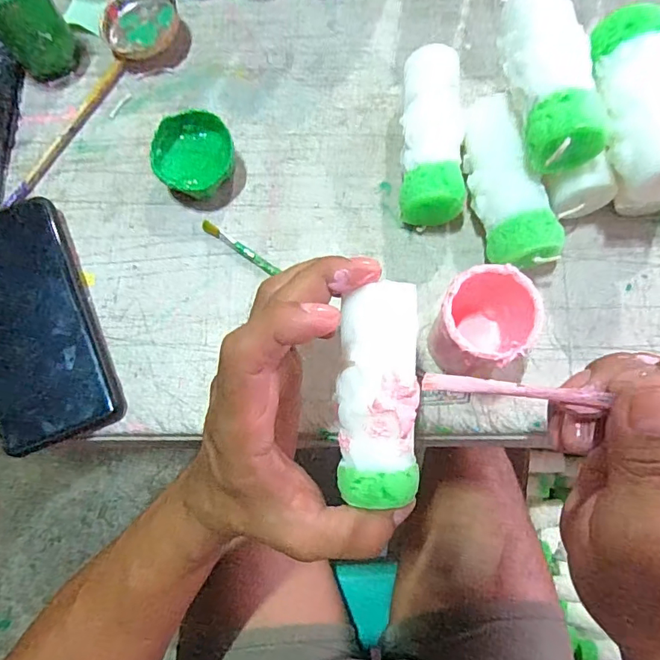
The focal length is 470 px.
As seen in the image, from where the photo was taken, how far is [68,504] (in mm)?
1028

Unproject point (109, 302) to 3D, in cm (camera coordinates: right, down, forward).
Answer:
(-14.9, -1.7, 32.1)

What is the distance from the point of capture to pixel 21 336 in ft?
0.984

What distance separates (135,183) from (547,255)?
0.280 metres

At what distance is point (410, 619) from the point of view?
48.9 cm

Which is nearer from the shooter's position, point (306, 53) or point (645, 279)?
point (645, 279)

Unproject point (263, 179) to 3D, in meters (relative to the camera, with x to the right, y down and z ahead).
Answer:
(-0.047, -0.104, 0.346)

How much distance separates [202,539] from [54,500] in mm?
978

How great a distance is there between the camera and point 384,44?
14.94 inches

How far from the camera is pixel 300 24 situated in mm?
385

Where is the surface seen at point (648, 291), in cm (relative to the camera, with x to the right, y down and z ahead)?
(20.7, -2.3, 31.5)

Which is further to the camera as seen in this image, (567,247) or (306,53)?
(306,53)

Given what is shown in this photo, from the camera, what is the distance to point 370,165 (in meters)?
0.349

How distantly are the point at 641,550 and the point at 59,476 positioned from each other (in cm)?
114.6

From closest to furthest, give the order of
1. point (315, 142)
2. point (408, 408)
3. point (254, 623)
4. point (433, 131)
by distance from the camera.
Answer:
point (408, 408) → point (433, 131) → point (315, 142) → point (254, 623)

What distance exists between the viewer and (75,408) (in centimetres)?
29.5

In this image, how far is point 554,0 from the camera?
0.977ft

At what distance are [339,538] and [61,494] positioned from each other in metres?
1.051

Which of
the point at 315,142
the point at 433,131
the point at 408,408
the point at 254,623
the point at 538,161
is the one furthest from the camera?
the point at 254,623

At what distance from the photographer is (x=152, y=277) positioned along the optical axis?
1.066ft

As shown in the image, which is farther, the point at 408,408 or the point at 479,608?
the point at 479,608

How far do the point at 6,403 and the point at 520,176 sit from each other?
348mm

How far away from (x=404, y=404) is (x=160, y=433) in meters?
0.168
